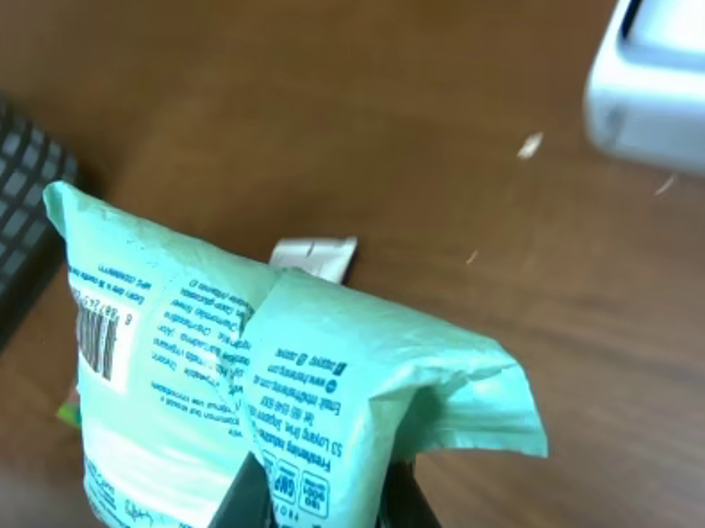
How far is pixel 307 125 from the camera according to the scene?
1.730ft

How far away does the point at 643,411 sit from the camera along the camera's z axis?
309 millimetres

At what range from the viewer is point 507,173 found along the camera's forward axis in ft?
1.339

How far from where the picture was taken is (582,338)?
1.110ft

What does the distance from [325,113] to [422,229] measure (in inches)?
6.58

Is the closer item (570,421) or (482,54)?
(570,421)

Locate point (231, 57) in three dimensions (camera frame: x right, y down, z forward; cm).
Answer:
(-13.5, -22.9, 63.5)

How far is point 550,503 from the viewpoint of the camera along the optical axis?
1.019 ft

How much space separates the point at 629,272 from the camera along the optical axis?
0.342m

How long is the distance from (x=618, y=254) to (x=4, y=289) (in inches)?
22.07

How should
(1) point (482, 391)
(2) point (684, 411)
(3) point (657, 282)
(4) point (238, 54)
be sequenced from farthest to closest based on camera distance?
1. (4) point (238, 54)
2. (3) point (657, 282)
3. (2) point (684, 411)
4. (1) point (482, 391)

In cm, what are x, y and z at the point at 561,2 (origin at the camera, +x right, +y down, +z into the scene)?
(16.0, -20.1, 44.9)

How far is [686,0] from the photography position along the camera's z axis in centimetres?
31.3

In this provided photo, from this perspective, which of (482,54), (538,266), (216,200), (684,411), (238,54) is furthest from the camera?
(238,54)

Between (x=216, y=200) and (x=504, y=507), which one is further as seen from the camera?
(x=216, y=200)

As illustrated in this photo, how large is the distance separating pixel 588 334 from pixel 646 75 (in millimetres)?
146

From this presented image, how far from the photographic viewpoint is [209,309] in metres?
0.095

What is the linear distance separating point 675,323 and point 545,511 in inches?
4.83

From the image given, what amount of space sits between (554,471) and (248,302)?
276 millimetres

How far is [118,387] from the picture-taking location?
0.103 m

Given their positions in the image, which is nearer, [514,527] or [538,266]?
[514,527]

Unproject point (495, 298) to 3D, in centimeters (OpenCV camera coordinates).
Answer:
(9.0, 2.2, 37.3)

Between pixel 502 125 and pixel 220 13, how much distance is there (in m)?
0.423
